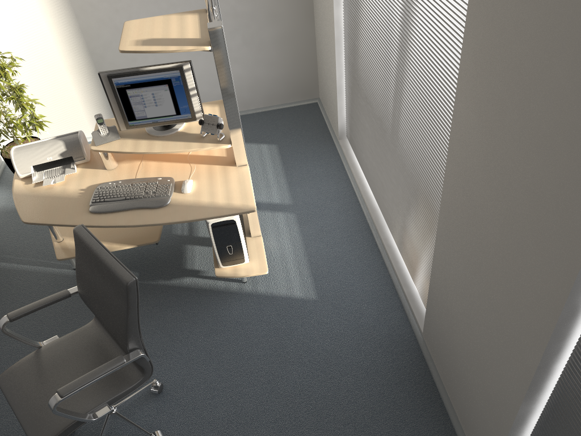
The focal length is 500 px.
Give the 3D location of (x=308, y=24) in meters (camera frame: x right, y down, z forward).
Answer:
(0.16, -1.70, 4.40)

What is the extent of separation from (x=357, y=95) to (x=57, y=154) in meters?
2.02

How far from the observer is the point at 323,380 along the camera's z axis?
272 centimetres

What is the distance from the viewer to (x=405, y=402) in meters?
2.58

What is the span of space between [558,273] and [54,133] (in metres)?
4.52

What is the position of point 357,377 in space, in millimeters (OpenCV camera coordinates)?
(359, 858, 2712)

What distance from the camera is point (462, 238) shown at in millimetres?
2000

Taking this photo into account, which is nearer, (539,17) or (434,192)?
(539,17)

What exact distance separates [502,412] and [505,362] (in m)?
0.25

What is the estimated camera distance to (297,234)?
357 cm

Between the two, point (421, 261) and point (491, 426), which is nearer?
point (491, 426)

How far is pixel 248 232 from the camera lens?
11.3 feet

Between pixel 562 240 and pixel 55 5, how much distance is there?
4.08m

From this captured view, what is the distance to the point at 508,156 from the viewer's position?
5.01 feet

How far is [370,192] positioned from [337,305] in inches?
40.8

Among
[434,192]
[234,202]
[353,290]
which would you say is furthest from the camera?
[353,290]

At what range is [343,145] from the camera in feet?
13.9

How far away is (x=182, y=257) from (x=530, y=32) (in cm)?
271

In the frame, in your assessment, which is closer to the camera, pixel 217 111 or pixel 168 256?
pixel 217 111

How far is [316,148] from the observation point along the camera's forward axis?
4.32 meters

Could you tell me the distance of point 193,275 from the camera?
3.37 meters

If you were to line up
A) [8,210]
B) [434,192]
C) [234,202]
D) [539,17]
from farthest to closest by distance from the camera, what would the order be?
1. [8,210]
2. [234,202]
3. [434,192]
4. [539,17]

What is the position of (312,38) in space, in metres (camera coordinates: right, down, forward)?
(0.20, -1.60, 4.50)
